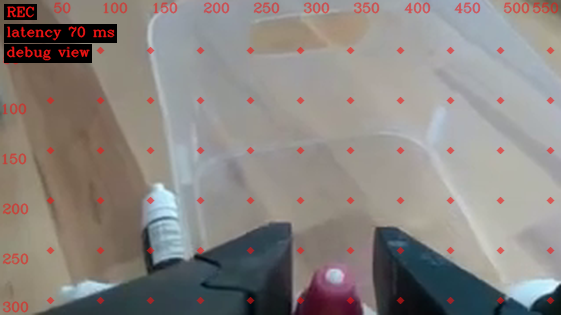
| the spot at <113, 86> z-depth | 12.4 inches. |
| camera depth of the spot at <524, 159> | 11.0 inches. |
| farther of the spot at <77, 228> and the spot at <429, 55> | The spot at <429, 55>. |
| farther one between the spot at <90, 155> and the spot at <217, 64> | The spot at <217, 64>. |
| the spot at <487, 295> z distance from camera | 3.0 inches. |
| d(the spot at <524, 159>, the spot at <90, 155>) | 8.3 inches. |
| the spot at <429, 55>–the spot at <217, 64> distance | 5.0 inches. |
